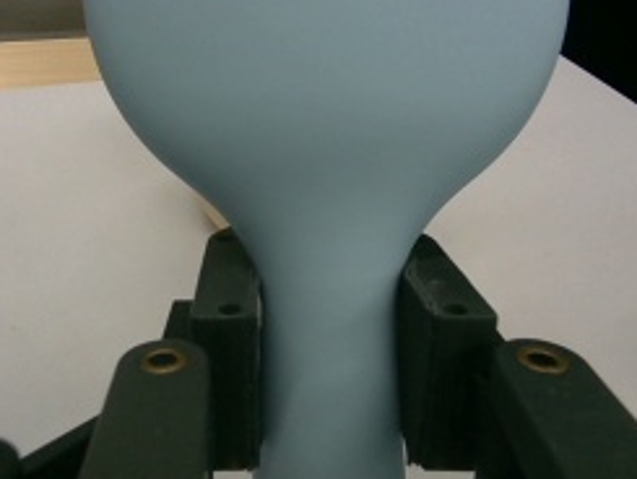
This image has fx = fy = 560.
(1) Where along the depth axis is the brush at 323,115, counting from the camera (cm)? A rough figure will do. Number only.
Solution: 8
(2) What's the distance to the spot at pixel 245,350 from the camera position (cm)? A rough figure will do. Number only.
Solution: 8
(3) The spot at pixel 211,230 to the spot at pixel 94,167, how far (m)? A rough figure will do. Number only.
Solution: 0.08
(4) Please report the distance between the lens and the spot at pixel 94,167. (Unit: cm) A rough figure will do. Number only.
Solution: 30
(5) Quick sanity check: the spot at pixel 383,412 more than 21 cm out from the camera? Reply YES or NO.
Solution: NO.
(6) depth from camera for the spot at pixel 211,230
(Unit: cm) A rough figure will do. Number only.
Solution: 29
